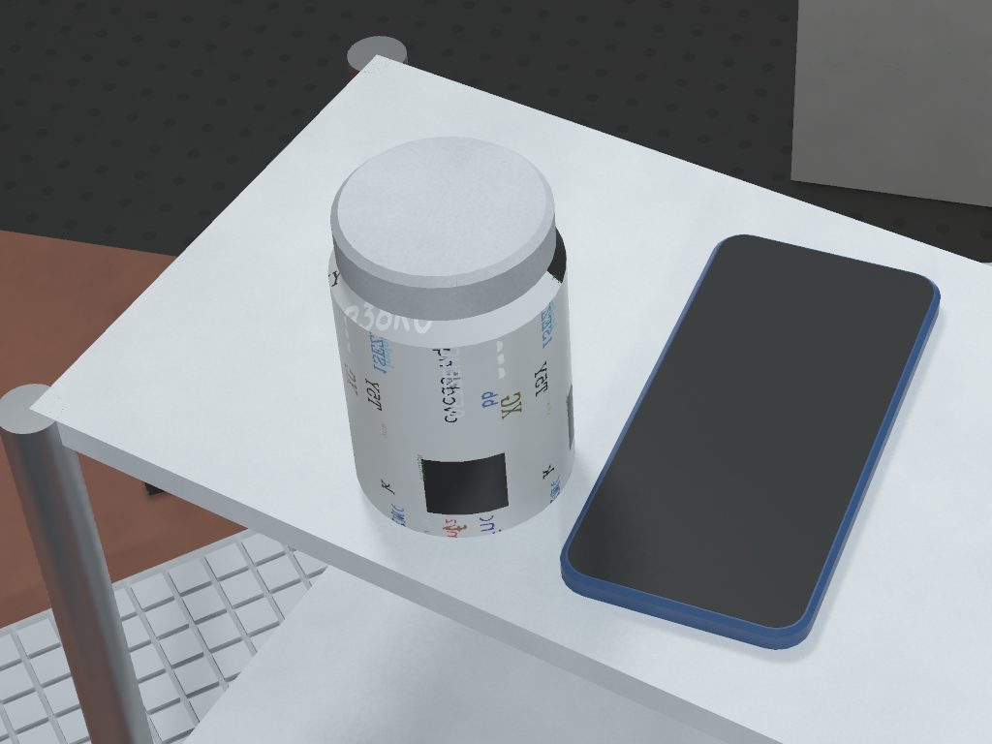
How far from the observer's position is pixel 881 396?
667mm

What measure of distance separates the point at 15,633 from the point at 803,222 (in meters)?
0.540

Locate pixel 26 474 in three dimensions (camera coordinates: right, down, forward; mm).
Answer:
(-136, 30, 699)

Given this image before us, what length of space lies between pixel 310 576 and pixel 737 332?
49.7 centimetres

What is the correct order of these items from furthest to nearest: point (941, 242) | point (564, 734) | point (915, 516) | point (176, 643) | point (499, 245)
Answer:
point (941, 242) → point (176, 643) → point (564, 734) → point (915, 516) → point (499, 245)

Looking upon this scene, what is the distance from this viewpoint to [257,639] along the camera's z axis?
111.8 cm

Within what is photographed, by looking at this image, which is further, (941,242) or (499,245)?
(941,242)

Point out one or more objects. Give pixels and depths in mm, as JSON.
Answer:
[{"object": "jar", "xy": [453, 335], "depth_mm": 591}]

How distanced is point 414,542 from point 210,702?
46.9 cm

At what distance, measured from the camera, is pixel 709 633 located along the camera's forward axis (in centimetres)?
62.3

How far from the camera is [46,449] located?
27.27 inches

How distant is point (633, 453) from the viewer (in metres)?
0.657

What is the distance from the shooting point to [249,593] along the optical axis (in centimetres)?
113.8

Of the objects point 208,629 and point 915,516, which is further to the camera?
point 208,629

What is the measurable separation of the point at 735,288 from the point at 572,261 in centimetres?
5.3

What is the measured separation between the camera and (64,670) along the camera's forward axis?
3.647 feet

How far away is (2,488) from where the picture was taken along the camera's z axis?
3.989ft

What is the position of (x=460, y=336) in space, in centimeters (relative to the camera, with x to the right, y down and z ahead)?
(-0.9, -0.9, 59.1)
